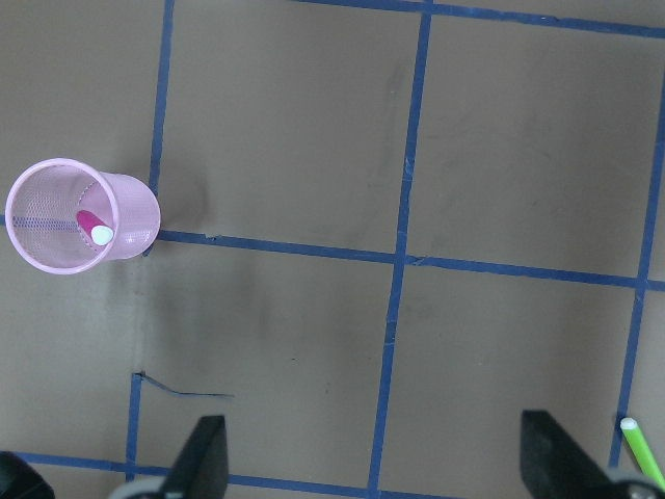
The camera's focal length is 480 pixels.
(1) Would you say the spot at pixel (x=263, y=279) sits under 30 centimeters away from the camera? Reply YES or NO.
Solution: NO
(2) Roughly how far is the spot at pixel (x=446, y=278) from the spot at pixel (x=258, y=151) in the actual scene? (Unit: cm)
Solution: 22.1 centimeters
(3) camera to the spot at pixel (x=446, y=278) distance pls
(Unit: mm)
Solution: 474 millimeters
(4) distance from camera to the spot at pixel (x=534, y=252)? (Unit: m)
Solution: 0.472 meters
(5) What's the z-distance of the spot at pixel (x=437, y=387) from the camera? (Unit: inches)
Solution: 19.0 inches
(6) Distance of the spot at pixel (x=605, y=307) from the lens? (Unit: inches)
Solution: 18.7 inches
